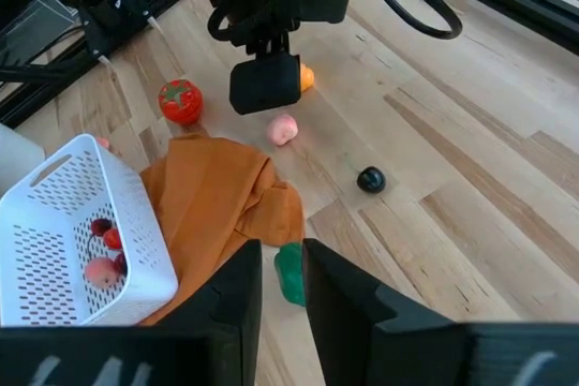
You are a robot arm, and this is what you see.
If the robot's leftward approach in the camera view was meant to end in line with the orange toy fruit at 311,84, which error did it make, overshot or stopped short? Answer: overshot
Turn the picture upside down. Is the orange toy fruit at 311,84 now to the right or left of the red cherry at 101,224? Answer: left
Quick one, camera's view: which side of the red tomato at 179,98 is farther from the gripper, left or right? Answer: left
